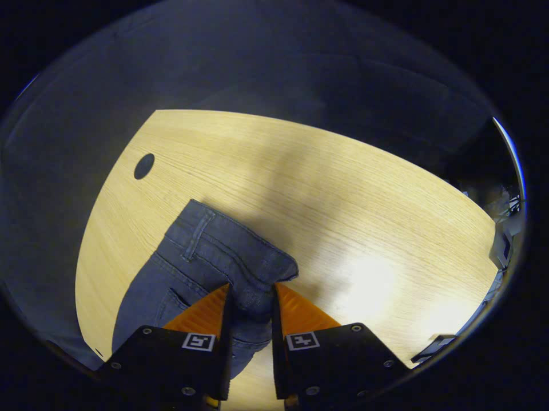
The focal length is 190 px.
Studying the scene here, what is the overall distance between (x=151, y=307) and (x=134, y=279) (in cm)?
4.7

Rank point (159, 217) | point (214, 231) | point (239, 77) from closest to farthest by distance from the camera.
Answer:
1. point (214, 231)
2. point (159, 217)
3. point (239, 77)

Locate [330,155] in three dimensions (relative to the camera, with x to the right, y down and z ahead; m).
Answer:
(0.060, -0.059, 0.180)

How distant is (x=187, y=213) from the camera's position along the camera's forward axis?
0.564 ft

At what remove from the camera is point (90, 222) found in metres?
0.242

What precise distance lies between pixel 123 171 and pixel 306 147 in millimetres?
329

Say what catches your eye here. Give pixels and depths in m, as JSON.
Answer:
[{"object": "jeans", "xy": [202, 269], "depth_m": 0.150}]

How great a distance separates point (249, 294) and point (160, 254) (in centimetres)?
11.4

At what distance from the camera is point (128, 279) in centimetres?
17.8

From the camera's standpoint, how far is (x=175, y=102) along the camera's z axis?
33.1 centimetres

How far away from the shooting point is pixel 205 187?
198 mm

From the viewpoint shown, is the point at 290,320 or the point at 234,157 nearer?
the point at 290,320

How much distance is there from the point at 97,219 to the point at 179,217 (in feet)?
0.852

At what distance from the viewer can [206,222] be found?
165 millimetres

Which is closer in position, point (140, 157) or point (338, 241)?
point (338, 241)

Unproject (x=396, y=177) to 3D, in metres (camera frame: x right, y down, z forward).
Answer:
(0.128, -0.034, 0.159)

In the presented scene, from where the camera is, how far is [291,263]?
139mm

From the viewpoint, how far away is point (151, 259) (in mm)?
166
